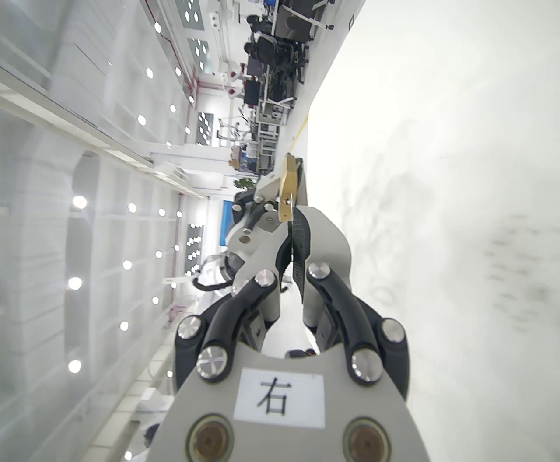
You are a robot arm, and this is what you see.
> Let me know the depth of the padlock near [288, 186]. Give it in m. Answer in JSON.
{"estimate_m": 0.16}
> I need the depth offset of the spot at [134, 299] relative to the spot at [85, 31], please. Give it in m. Answer in JSON.
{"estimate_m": 2.00}
> Looking at this photo, what's the depth of the spot at [254, 146]? Give it in m. Answer in JSON.
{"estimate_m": 5.66}
> Please tell me the depth of the spot at [150, 295] as seen from the camera. Give it in m. Answer in JSON.
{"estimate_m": 5.09}
